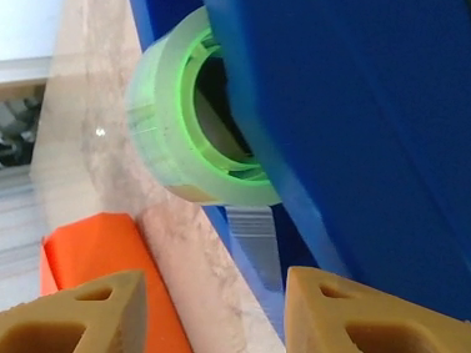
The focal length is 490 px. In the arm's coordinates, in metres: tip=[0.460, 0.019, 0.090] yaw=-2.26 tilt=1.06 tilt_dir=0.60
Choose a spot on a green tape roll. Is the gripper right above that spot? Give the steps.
Green tape roll: at (188, 140)
Where the gripper would land: (469, 207)
Offset right in the picture ≈ -0.011 m
Offset up in the picture ≈ 0.027 m
Picture right, in the arm's axes = (cos(yaw), sin(yaw)) = (cos(-2.26), sin(-2.26)) = (-0.636, -0.772)
Picture up, in the arm's axes = (-sin(yaw), cos(yaw)) = (0.772, -0.636)
Move = offset right × picture right + offset up × picture up = -0.011 × (-0.636, -0.772) + 0.027 × (0.772, -0.636) = (0.028, -0.009) m
Target = tip + move = (0.460, 0.019) + (0.028, -0.009) = (0.488, 0.010) m
Length of the move = √(0.028² + (-0.009)²) = 0.029 m
Lined up (within 0.02 m)? 0.029 ≥ 0.02, so no
